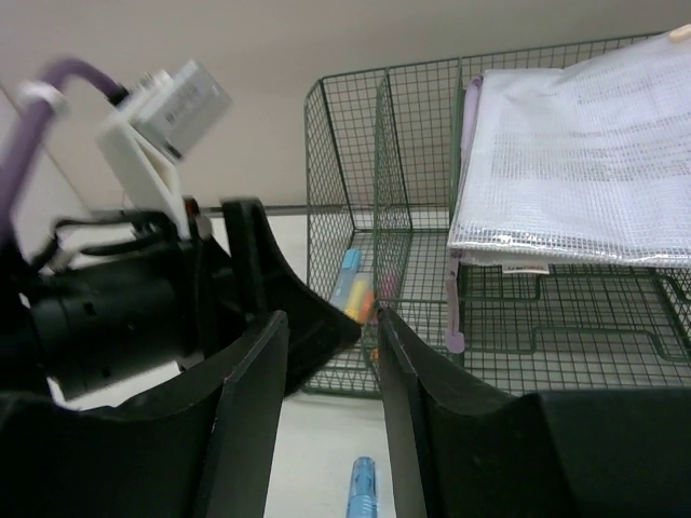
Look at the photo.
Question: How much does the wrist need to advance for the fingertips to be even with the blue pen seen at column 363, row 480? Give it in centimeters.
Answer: 1.1 centimeters.

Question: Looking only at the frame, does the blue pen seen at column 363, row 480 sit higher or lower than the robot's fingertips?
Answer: Lower.

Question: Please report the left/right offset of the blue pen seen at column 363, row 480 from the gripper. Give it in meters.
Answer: 0.019 meters to the right.

